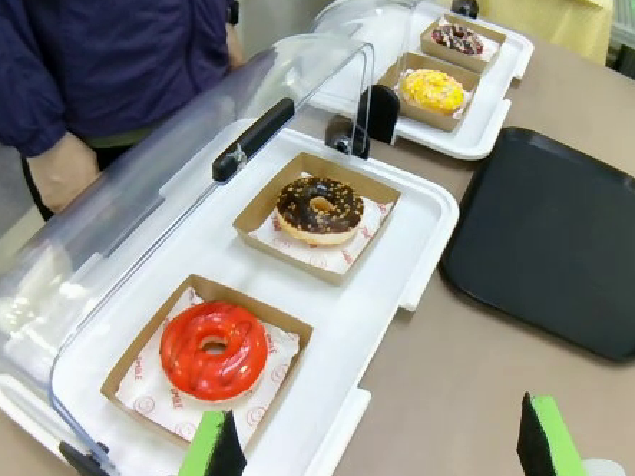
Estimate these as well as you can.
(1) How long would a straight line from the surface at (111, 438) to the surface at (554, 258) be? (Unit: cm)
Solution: approximately 50.9 cm
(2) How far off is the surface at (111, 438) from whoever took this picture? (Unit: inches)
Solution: approximately 15.6 in
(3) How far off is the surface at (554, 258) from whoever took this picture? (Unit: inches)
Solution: approximately 22.5 in
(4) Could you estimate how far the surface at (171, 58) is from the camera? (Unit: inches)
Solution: approximately 24.8 in
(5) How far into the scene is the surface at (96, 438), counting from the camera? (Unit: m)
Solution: approximately 0.393 m
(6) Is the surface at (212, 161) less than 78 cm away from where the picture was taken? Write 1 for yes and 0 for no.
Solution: 1
